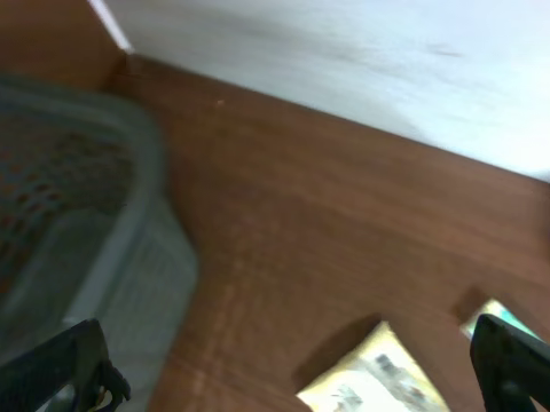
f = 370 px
**what depth is pixel [461, 141] at
Report lengths in mm. Format: JSON**
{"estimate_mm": 523}

**what depth is pixel [96, 366] at
Report lengths in mm. Format: JSON**
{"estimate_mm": 95}

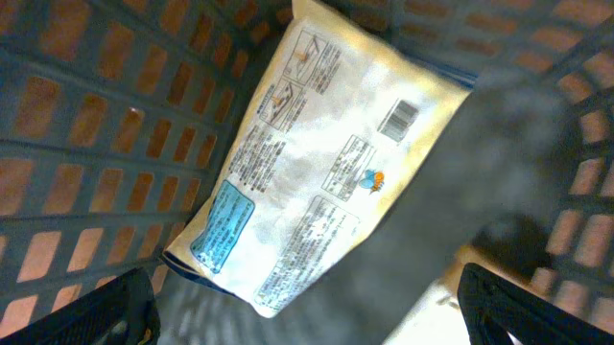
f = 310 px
**what depth is pixel [172, 107] at
Report lengths in mm. Format: JSON**
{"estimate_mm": 200}

**what depth is pixel [364, 327] at
Report lengths in mm. Format: JSON**
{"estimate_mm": 234}

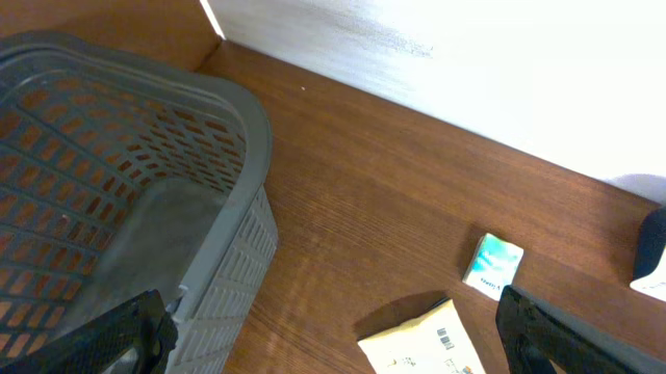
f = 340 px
**what depth is pixel [57, 160] at
Report lengths in mm. Format: JSON**
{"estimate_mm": 386}

**what depth is pixel [571, 141] at
Report lengths in mm. Format: JSON**
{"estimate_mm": 480}

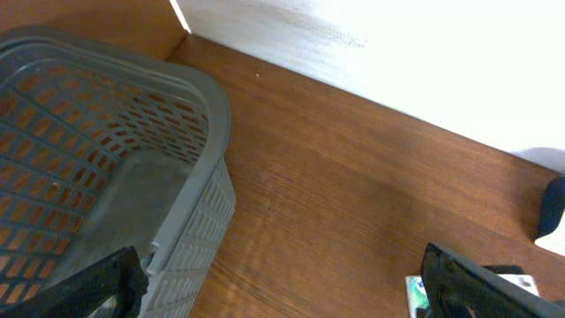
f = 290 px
**what depth is pixel [391, 115] at
Report lengths in mm. Format: JSON**
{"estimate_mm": 562}

**what depth is pixel [403, 32] at
Report lengths in mm. Format: JSON**
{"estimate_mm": 414}

